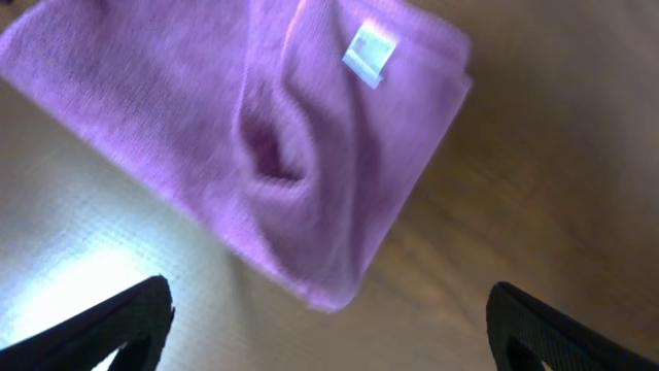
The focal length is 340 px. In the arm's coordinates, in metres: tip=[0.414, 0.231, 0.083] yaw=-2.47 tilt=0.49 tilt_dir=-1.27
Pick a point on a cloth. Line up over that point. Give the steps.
Cloth: at (204, 88)
Going straight down, the gripper lands at: (295, 252)
Gap right in the image ≈ -0.048 m
Gap up in the image ≈ 0.084 m
Image right, in the arm's axes = (cos(yaw), sin(yaw)) = (cos(-2.47), sin(-2.47)) = (-0.783, -0.622)
Image up, in the arm's axes = (-sin(yaw), cos(yaw)) = (0.622, -0.783)
Move = gap right * image right + gap up * image up = -0.048 * (-0.783, -0.622) + 0.084 * (0.622, -0.783) = (0.090, -0.036) m
Target = tip + move = (0.414, 0.231) + (0.090, -0.036) = (0.504, 0.195) m
Distance to move = sqrt(0.090^2 + (-0.036)^2) = 0.097 m
Lined up before the move (within 0.02 m)? 0.097 >= 0.02, so no
